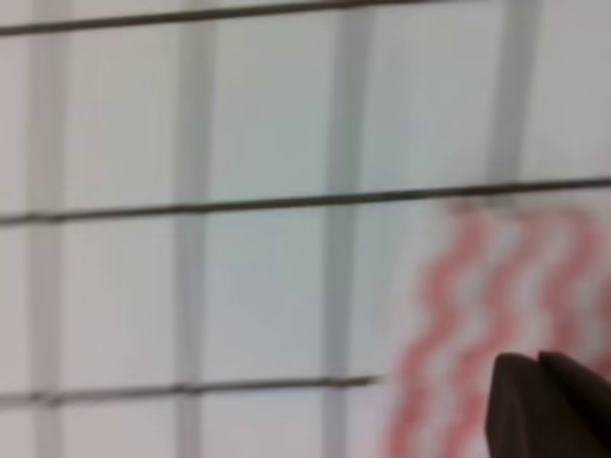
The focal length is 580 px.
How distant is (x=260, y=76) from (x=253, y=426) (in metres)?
0.09

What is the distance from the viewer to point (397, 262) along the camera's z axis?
0.14m

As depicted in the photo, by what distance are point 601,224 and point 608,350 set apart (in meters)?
0.03

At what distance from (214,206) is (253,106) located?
27mm

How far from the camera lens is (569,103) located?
0.447ft

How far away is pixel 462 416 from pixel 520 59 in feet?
0.30

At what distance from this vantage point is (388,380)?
0.15m

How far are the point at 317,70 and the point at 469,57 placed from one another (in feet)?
0.12

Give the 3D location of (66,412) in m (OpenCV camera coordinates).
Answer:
(-0.062, 0.045, 0.159)

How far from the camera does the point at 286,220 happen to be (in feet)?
0.48

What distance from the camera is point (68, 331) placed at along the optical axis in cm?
15.3

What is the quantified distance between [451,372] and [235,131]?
3.28 inches

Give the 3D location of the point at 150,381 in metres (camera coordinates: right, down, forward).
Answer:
(-0.038, 0.036, 0.154)

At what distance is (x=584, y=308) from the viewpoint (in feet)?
0.48

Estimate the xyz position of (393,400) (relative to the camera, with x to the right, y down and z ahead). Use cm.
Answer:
(2.6, 4.1, 15.5)

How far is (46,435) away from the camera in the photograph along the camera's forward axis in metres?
0.16

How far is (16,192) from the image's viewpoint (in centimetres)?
15.0

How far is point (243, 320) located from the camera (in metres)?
0.15
